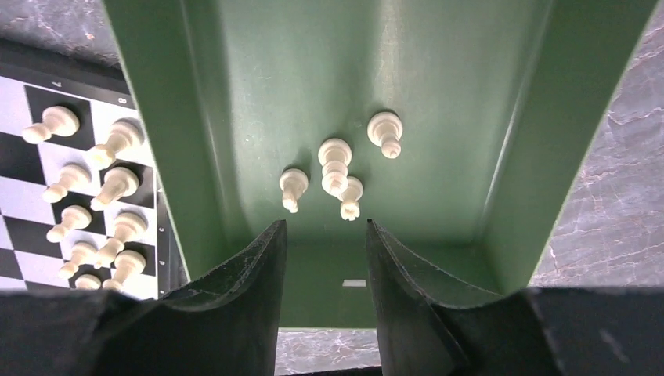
Which direction on screen, down or up, brings the green tray at x=261, y=77 to the chequered board at x=33, y=258?
(A) up
(B) down
Answer: B
hey, in this photo is the chequered board at x=33, y=258 on the left or right side of the green tray at x=261, y=77?
(A) left
(B) right
Answer: A
